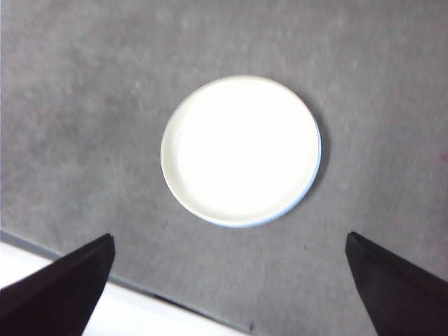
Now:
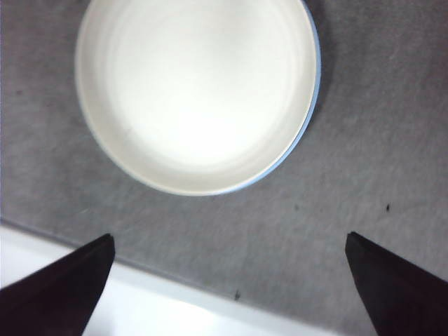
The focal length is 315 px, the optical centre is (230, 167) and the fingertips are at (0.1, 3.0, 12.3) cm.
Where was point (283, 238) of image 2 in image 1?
[294, 274]
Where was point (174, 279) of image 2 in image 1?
[197, 312]
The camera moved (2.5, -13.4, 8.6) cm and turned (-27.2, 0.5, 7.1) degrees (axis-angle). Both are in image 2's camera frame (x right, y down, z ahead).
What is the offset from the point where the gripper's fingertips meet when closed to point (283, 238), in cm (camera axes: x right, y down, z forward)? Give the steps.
Same point in image 1: (294, 274)
Lens distortion: small
With the camera's turn undone = (294, 274) rotated by (27.2, -0.5, -7.1) degrees = (292, 112)
Shift in y = 112 - 238 = -126 px
Pixels from centre = 112 - 167 = -55 px
Depth = (focal length * move down - pixels from centre * move ahead) / shift = (315 * (-13.4) - (-55) * 8.6) / (-126) = (-4221 - (-473)) / (-126) = -3748 / (-126) = 29.7 cm
Right of the camera = (x - centre x) * depth / focal length = (283 - 230) * 29.7 / 315 = 5.0 cm
Down from the camera = (y - centre y) * depth / focal length = (238 - 167) * 29.7 / 315 = 6.7 cm
Offset = (right, down, depth) - fingertips = (5.0, 6.7, 29.7) - (0.1, 3.0, 12.3) = (4.9, 3.7, 17.4) cm
Between the fingers? no
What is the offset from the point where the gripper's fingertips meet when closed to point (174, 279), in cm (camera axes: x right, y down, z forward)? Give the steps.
Same point in image 1: (197, 312)
Lens distortion: small
With the camera's turn undone = (197, 312) rotated by (27.2, -0.5, -7.1) degrees = (205, 157)
Shift in y = 157 - 279 = -122 px
Pixels from centre = 157 - 167 = -10 px
Depth = (focal length * move down - pixels from centre * move ahead) / shift = (315 * (-13.4) - (-10) * 8.6) / (-122) = (-4221 - (-86)) / (-122) = -4135 / (-122) = 33.9 cm
Right of the camera = (x - centre x) * depth / focal length = (174 - 230) * 33.9 / 315 = -6.0 cm
Down from the camera = (y - centre y) * depth / focal length = (279 - 167) * 33.9 / 315 = 12.1 cm
Offset = (right, down, depth) - fingertips = (-6.0, 12.1, 33.9) - (0.1, 3.0, 12.3) = (-6.1, 9.1, 21.6) cm
Between the fingers? no
